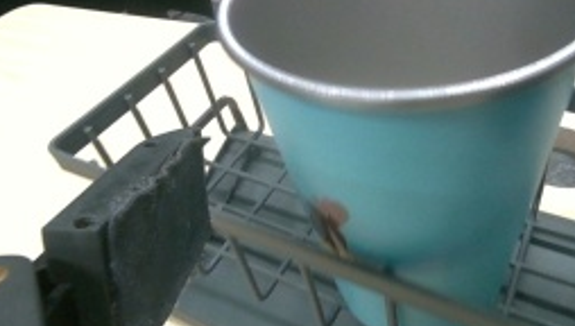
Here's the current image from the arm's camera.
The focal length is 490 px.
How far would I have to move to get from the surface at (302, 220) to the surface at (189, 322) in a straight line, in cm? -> Roughly 6.6 cm in a straight line.
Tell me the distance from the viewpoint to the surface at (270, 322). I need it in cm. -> The depth is 21.3 cm.
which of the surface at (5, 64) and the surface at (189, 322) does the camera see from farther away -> The surface at (5, 64) lies farther out.
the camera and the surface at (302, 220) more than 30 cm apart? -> No
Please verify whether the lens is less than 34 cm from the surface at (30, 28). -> No
